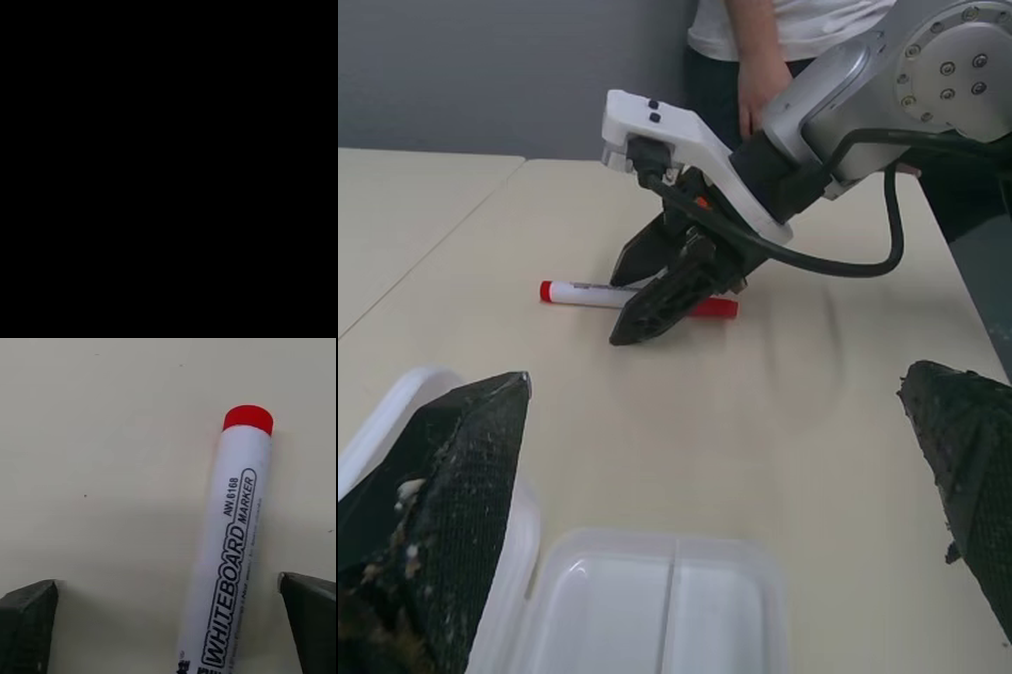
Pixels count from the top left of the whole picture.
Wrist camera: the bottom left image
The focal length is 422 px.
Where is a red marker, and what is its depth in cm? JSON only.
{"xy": [217, 642], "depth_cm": 9.6}
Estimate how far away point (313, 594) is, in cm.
8.6
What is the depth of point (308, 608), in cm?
8.7
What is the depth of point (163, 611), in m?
0.11
